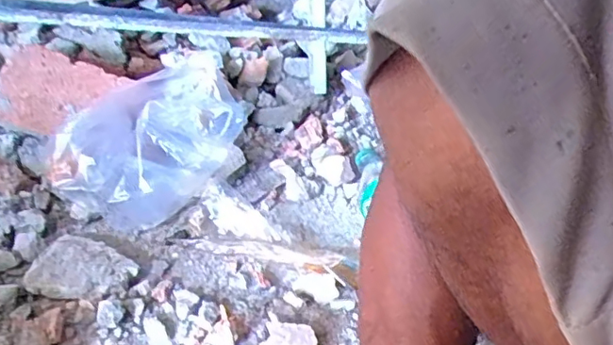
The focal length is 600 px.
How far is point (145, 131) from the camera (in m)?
0.653
